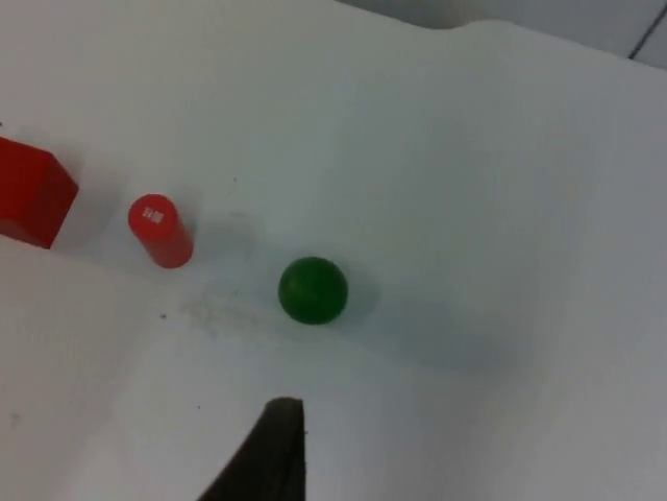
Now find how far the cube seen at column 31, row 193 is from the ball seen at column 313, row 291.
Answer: ~7.1 in
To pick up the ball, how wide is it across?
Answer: Something like 1.7 in.
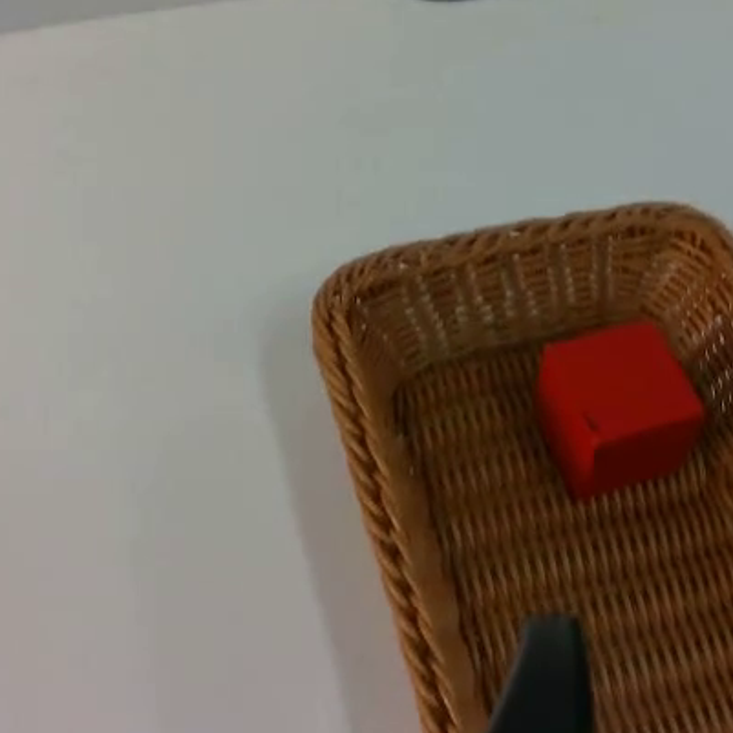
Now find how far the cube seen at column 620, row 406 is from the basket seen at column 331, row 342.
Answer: ~4.6 in
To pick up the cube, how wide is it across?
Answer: Something like 2.6 in.
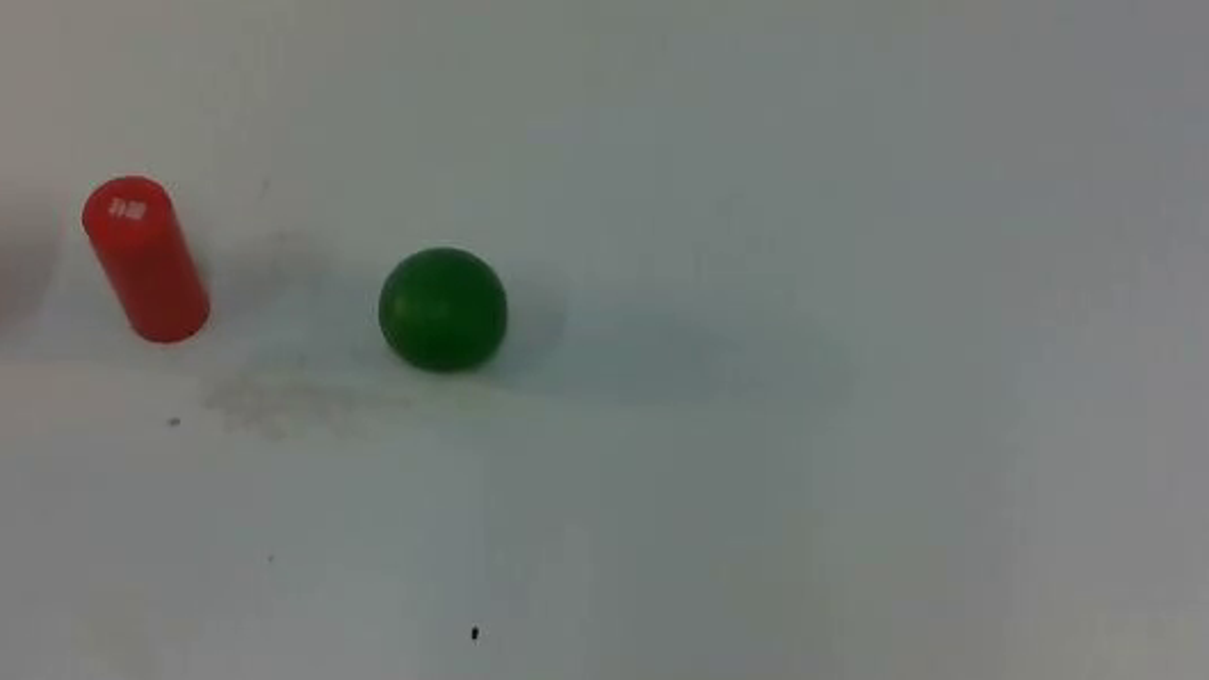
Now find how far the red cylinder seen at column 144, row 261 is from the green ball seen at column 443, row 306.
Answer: ~3.8 in
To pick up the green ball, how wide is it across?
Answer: Something like 1.7 in.
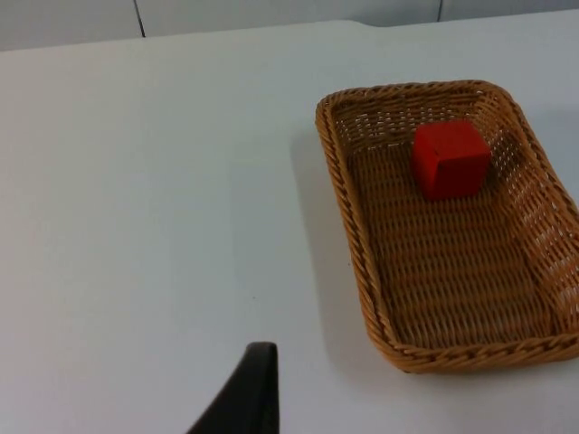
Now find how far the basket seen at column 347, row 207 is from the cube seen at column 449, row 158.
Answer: ~4.0 in
